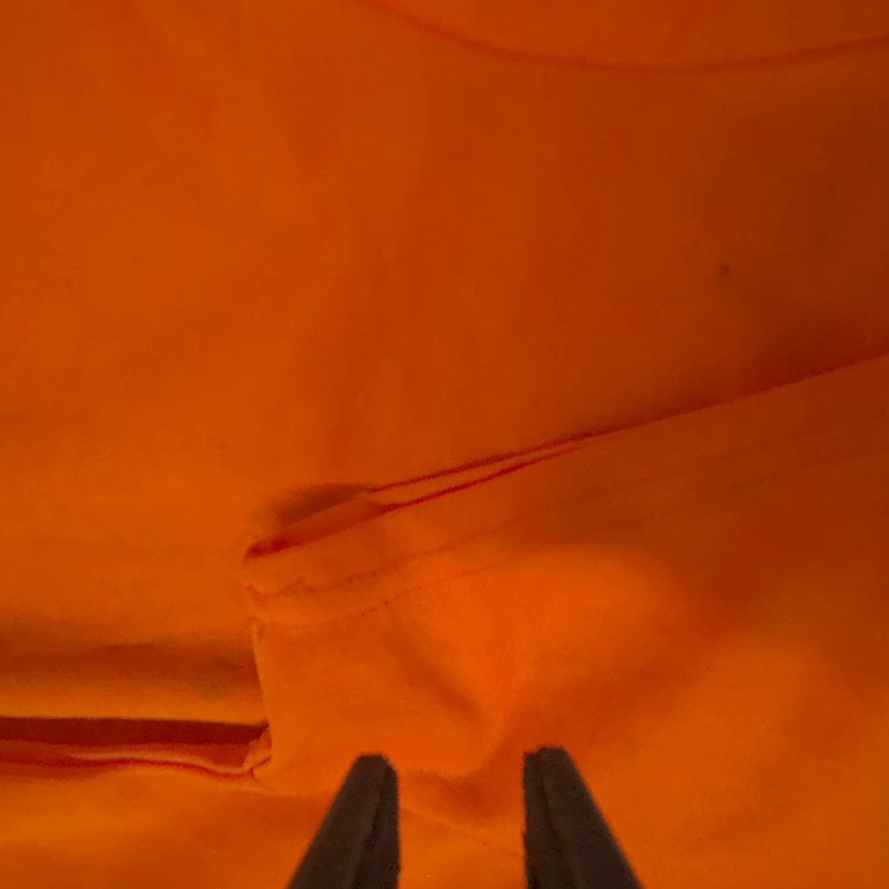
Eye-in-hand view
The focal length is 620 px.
Q: how far left-right is the orange cloth @ (297,333) relative to the hand
(in cm) Digits only. Use signs: + is right.
A: -4
Q: How far forward must the end effector still travel before its fingertips come level with the orange cloth @ (297,333) (cm)? Digits only.
A: 7
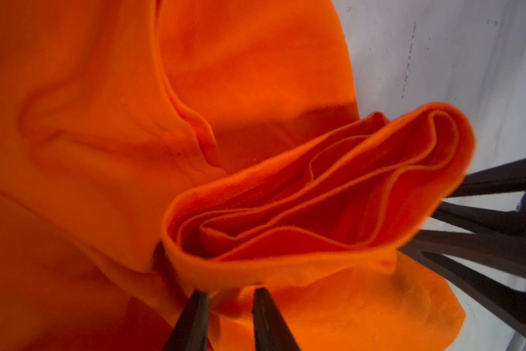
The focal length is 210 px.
Q: how far left-right is the orange t-shirt @ (73,86) relative to the hand
(in cm) Digits only. Positive means right.
A: -7
Q: How far forward must the end effector still travel before its fingertips come level with the orange t-shirt @ (73,86) (cm)? Digits only.
A: 3
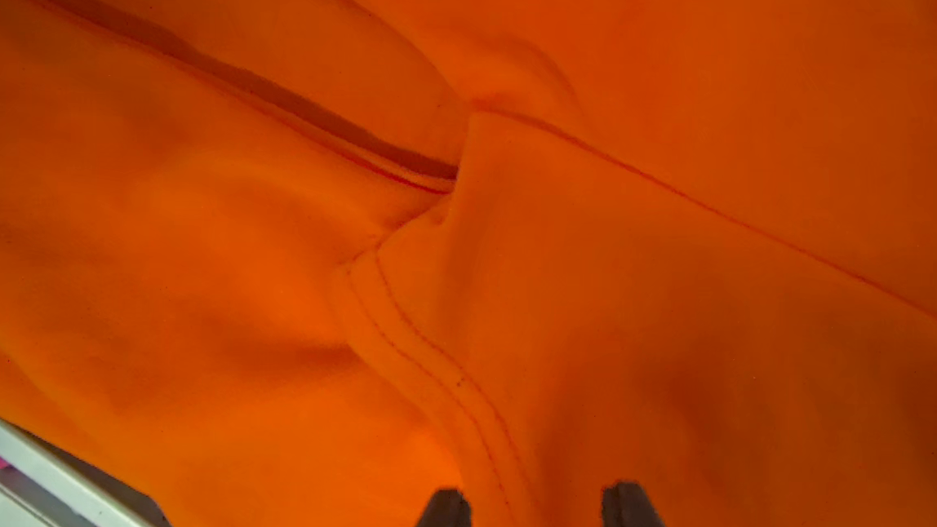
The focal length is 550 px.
Q: how far left-right is the orange shirt @ (848,263) relative to the hand
(in cm) Digits only. Count right as positive.
A: 8
Q: How far forward must the end effector still travel before its fingertips come level with the orange shirt @ (848,263) (cm)? Digits only.
A: 5
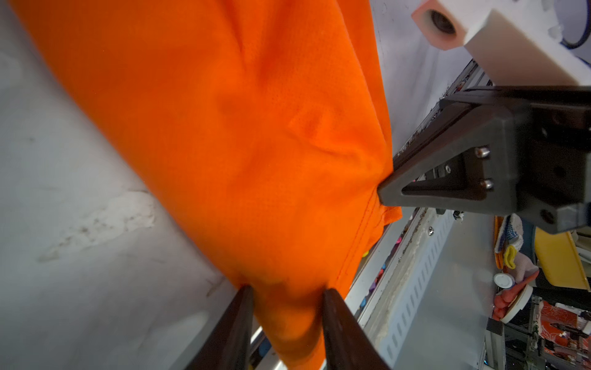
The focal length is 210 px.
Q: how far left-right is the orange t-shirt @ (232,94) relative to the hand
(in cm) Digits only. Count right as positive.
A: -2
